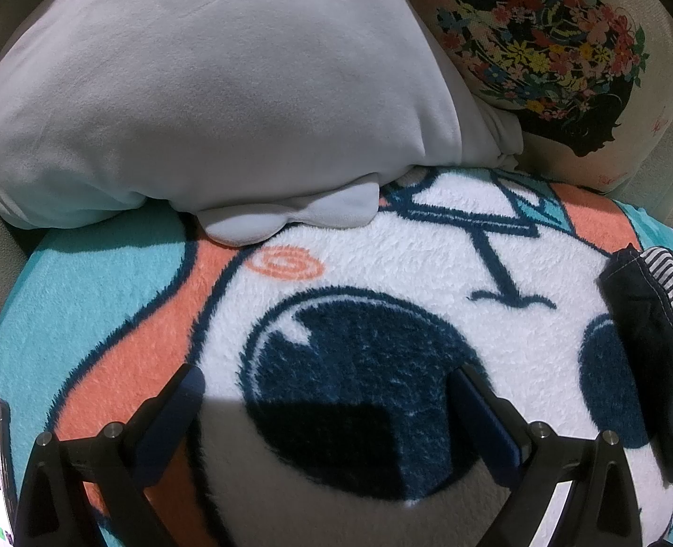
Depth estimate for the grey plush pillow at column 207, row 93, please. (Unit: cm) Leave out the unit.
9.2
At what distance from the camera does the point at column 237, row 403 appear, in cm? Leave out the unit.
9.9
How far does the camera sit from the point at column 355, row 260, in cm? Leave out the unit.
14.6
Which is further into the scene, the point at column 299, row 335 or the point at column 297, row 214?
point at column 297, row 214
In this picture, how far from the camera is the point at column 361, row 347, in cm? Leave out the unit.
11.7
Work out how far the point at column 323, row 512 is from the camera's viewpoint. (Unit: cm) Leave out the unit.
7.5
